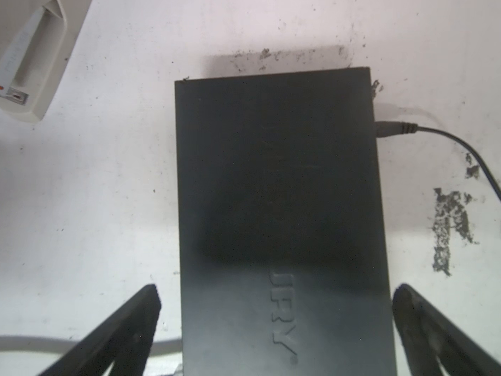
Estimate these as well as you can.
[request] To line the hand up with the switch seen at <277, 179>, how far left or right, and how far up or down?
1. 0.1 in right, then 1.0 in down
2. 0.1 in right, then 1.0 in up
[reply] 2.
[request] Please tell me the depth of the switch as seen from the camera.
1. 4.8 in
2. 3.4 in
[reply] 1.
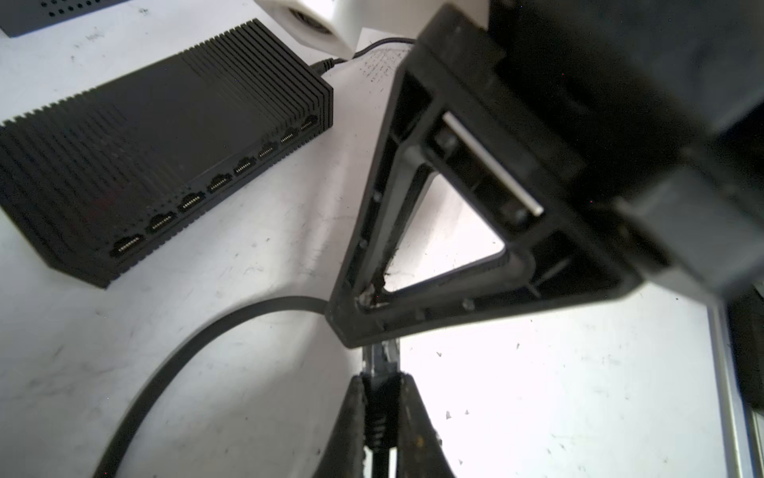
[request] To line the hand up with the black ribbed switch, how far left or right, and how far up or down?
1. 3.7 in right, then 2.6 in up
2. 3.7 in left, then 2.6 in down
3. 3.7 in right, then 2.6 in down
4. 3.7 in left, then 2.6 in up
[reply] 4.
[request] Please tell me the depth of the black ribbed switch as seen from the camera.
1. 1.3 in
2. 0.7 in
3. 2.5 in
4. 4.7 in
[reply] 4.
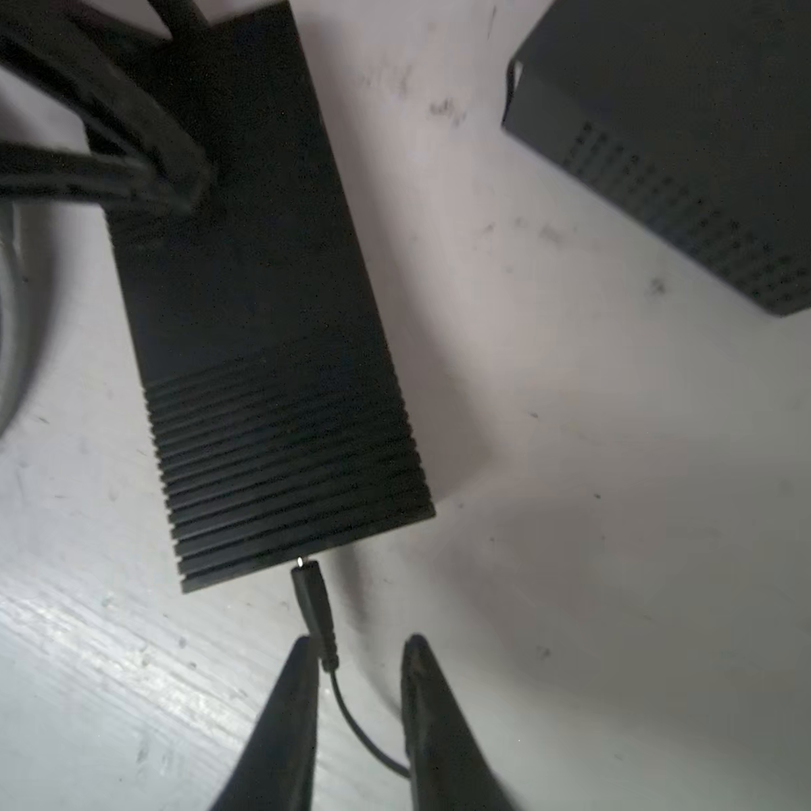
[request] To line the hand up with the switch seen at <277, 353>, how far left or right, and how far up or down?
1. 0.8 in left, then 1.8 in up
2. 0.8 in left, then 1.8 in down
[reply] 1.
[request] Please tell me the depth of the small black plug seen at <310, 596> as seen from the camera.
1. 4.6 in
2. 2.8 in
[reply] 1.
